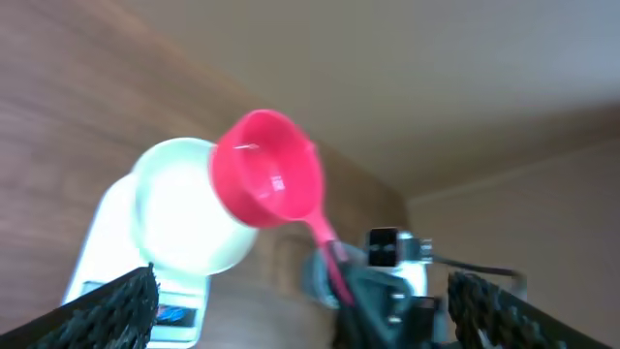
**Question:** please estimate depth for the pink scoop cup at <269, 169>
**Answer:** Its depth is about 0.265 m.

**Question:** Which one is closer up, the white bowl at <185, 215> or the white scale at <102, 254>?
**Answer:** The closer one is the white scale.

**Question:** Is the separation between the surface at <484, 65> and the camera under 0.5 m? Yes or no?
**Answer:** no

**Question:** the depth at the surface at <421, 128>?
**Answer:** About 0.765 m from the camera.

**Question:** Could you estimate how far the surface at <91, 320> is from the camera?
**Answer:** About 0.068 m from the camera.

